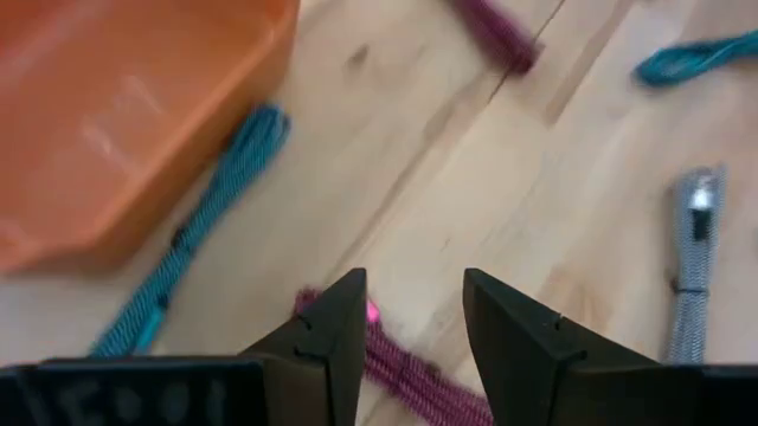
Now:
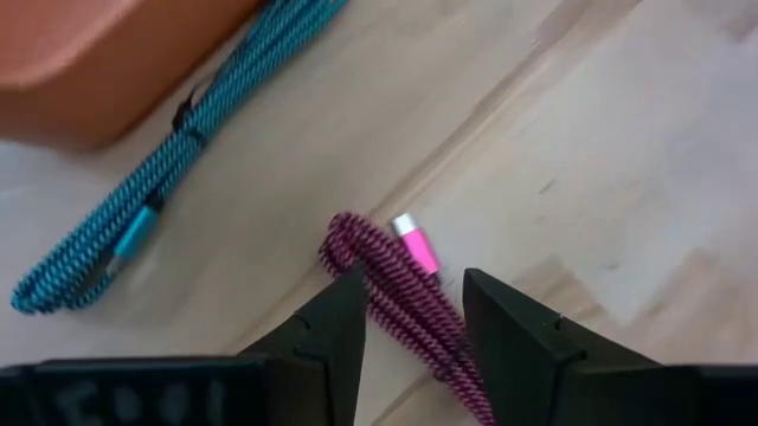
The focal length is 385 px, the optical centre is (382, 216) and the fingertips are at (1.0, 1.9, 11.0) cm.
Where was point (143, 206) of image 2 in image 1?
[155, 308]
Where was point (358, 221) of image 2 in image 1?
[314, 291]
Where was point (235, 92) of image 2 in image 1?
[214, 213]
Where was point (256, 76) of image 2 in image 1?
[228, 197]
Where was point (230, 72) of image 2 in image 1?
[209, 199]
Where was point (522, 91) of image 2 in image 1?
[417, 179]
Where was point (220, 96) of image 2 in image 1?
[204, 218]
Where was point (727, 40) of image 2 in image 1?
[545, 124]
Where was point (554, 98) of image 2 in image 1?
[440, 180]
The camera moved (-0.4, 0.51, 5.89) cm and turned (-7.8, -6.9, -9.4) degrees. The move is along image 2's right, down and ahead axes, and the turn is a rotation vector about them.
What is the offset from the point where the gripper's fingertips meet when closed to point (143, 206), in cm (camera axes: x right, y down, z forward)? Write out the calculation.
In image 1: (155, 308)
Lens distortion: small
Corrected for the turn = (155, 308) rotated by (7.8, 6.9, 9.4) degrees = (210, 219)
Disparity in x = 210 - 143 = 67 px
Pixels from centre = 210 - 382 = -172 px
Depth = (focal length * move right - pixels from centre * move ahead) / disparity = (385 * (-0.4) - (-172) * 5.89) / 67 = (-154 - (-1013.08)) / 67 = 859.08 / 67 = 12.8 cm
Right of the camera = (x - centre x) * depth / focal length = (143 - 382) * 12.8 / 385 = -7.9 cm
Down from the camera = (y - centre y) * depth / focal length = (206 - 216) * 12.8 / 385 = -0.3 cm
Offset = (right, down, depth) - fingertips = (-7.9, -0.3, 12.8) - (1.0, 1.9, 11.0) = (-8.9, -2.2, 1.8) cm
Between the fingers? no
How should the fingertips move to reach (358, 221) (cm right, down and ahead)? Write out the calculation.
In image 1: (314, 291)
Lens distortion: small
Corrected for the turn = (314, 291) rotated by (7.8, 6.9, 9.4) degrees = (355, 229)
Disparity in y = 229 - 221 = 8 px, too small to triangulate
Depth: about 13.4 cm
Right of the camera = (x - centre x) * depth / focal length = (358 - 382) * 13.4 / 385 = -0.8 cm
Down from the camera = (y - centre y) * depth / focal length = (221 - 216) * 13.4 / 385 = 0.2 cm
Offset = (right, down, depth) - fingertips = (-0.8, 0.2, 13.4) - (1.0, 1.9, 11.0) = (-1.8, -1.7, 2.4) cm
Between the fingers? no
